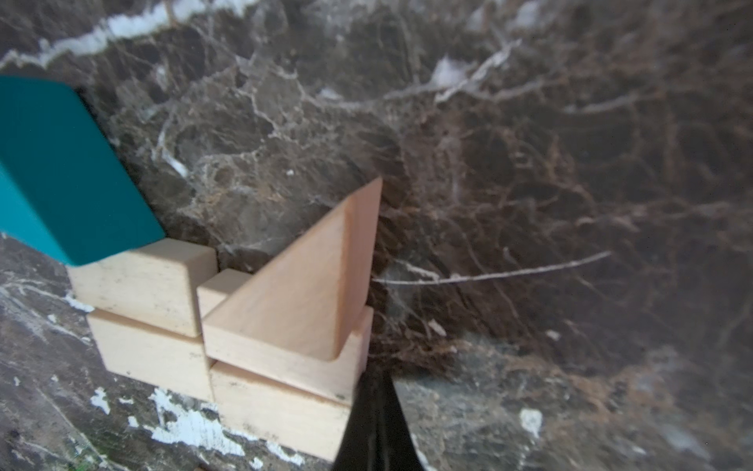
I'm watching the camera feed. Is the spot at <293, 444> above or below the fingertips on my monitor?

below

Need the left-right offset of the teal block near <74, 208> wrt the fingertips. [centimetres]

left by 9.5

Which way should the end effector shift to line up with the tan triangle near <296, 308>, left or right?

left

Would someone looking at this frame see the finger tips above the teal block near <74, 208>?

no

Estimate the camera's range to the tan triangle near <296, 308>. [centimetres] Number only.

6.2

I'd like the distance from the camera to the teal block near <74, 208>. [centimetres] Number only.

8.3

